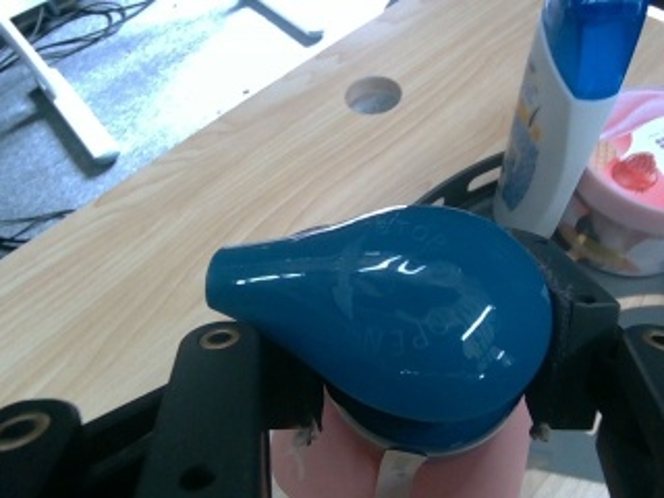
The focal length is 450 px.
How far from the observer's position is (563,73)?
18.1 centimetres

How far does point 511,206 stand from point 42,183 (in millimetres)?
1385

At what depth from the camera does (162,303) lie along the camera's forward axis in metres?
0.318

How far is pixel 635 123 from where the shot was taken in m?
0.243

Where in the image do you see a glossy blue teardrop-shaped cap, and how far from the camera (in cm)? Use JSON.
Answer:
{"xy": [391, 312], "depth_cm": 7.2}

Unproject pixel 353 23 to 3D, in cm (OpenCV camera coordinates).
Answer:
(7.4, -74.4, 148.2)

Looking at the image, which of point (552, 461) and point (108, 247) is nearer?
point (552, 461)

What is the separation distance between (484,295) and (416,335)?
1.3 centimetres

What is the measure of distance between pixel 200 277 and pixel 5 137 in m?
1.464

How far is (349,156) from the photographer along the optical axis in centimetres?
36.1

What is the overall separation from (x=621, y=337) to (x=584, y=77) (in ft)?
0.481

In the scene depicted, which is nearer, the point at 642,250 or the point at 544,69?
the point at 544,69

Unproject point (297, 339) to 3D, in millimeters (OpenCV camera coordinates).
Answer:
(-6, 15, 78)

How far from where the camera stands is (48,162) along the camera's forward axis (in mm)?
1346

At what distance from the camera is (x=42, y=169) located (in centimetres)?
133.7

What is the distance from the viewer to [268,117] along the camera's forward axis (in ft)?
1.314

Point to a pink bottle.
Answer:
(401, 472)

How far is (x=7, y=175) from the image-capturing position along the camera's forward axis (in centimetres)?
134.9

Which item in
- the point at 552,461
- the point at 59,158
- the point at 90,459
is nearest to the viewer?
the point at 90,459
